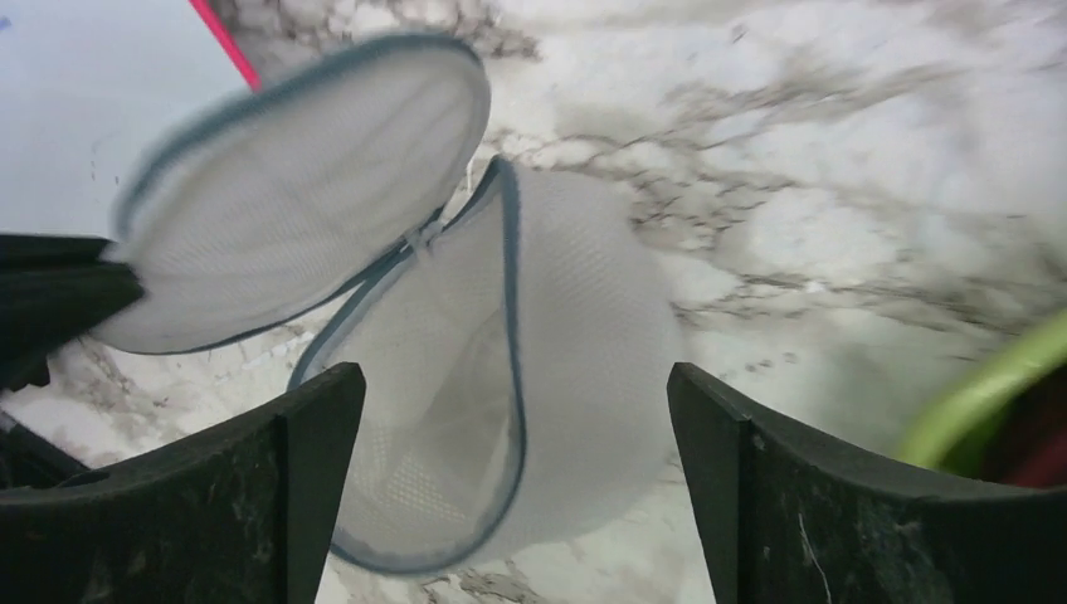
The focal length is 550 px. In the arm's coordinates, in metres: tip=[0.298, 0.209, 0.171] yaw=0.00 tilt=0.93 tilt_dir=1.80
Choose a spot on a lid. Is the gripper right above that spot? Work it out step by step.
Lid: at (276, 201)
Where the gripper would land: (602, 345)
Offset right in the picture: about -0.065 m
Offset up in the picture: about 0.048 m
Picture right, in the arm's axes = (cos(yaw), sin(yaw)) = (cos(0.00), sin(0.00)) = (1.000, 0.000)
Picture up, in the arm's axes = (-sin(yaw), cos(yaw)) = (0.000, 1.000)
Move = offset right * picture right + offset up * picture up = -0.065 * (1.000, 0.000) + 0.048 * (0.000, 1.000) = (-0.065, 0.048) m
Goal = tip + move = (0.298, 0.209) + (-0.065, 0.048) = (0.233, 0.257) m
Distance to move = sqrt((-0.065)^2 + 0.048^2) = 0.081 m
Lined up (within 0.02 m)? 0.081 >= 0.02, so no
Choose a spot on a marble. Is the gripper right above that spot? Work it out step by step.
Marble: at (824, 137)
Where the gripper would land: (602, 345)
Offset right in the picture: about 0.110 m
Offset up in the picture: about 0.102 m
Picture right, in the arm's axes = (cos(yaw), sin(yaw)) = (cos(0.00), sin(0.00)) = (1.000, 0.000)
Picture up, in the arm's axes = (-sin(yaw), cos(yaw)) = (0.000, 1.000)
Move = offset right * picture right + offset up * picture up = 0.110 * (1.000, 0.000) + 0.102 * (0.000, 1.000) = (0.110, 0.102) m
Goal = tip + move = (0.298, 0.209) + (0.110, 0.102) = (0.408, 0.311) m
Distance to move = sqrt(0.110^2 + 0.102^2) = 0.150 m
Lined up (within 0.02 m)? 0.150 >= 0.02, so no
